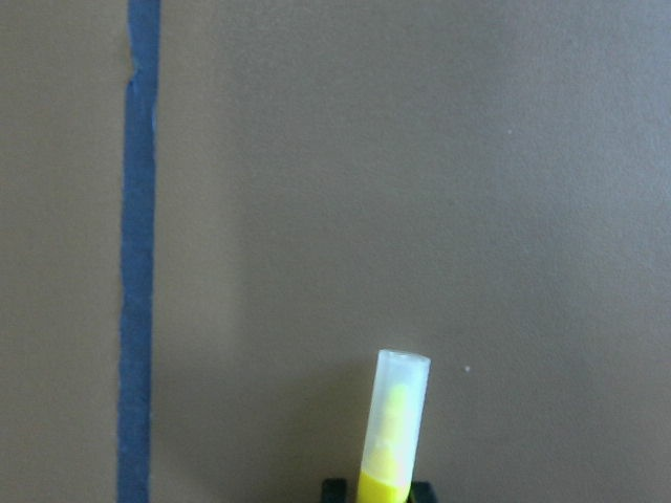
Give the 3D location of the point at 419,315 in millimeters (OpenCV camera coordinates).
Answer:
(27, 21, 155)

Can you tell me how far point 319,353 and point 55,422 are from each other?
0.08m

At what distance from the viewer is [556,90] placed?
0.16 metres

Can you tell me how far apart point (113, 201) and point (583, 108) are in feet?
0.50

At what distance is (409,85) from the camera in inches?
6.13

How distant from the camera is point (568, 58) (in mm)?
159

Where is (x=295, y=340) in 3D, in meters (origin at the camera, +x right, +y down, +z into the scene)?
(-0.013, 0.028, 0.152)

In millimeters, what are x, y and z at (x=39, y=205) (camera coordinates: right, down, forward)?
(-92, -14, 149)

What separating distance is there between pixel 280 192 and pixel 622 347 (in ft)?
0.40

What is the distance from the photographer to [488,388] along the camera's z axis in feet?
0.51

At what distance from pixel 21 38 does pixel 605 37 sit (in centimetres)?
18.7

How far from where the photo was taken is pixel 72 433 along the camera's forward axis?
14.8 cm

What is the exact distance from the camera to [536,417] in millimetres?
156

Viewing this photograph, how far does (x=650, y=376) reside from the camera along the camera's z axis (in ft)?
0.52

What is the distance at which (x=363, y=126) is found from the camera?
0.508 ft

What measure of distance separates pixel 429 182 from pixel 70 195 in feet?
0.37

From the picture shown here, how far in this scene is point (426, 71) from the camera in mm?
156

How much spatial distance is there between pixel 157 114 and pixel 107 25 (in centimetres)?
3.2
